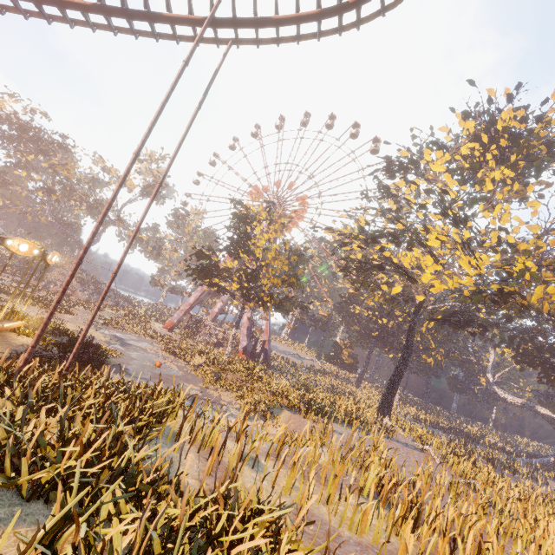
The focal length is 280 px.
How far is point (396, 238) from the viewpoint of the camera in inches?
974

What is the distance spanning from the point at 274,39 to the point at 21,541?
17550 millimetres

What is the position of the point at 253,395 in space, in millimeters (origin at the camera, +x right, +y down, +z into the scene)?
(-1885, 9289, 21938)

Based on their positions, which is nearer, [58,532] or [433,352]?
[58,532]

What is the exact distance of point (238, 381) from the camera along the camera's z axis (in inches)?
1007

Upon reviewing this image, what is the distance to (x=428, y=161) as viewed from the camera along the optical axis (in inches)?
1021

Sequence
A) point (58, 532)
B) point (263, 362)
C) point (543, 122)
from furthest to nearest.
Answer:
point (263, 362)
point (543, 122)
point (58, 532)

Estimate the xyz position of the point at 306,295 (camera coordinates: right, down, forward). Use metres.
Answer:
(7.45, 4.56, 71.19)

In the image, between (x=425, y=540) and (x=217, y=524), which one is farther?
(x=425, y=540)

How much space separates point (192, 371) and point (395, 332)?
127ft

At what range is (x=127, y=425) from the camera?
7281 millimetres

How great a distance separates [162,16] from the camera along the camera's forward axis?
1135 centimetres

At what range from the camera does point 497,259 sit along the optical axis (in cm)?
2002

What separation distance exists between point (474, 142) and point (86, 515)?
33.7 m

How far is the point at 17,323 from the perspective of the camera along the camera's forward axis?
43.9 ft

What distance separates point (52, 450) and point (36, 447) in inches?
12.5

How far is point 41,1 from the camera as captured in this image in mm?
10992

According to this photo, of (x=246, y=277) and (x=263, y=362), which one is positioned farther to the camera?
(x=263, y=362)

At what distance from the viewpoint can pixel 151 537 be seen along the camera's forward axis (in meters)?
3.90

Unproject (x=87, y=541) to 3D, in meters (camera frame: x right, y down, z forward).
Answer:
(-2.54, 3.53, 3.71)

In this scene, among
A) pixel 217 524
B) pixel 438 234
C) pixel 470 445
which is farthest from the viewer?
pixel 470 445

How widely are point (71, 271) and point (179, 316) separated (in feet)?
128

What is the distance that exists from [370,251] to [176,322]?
32959 mm
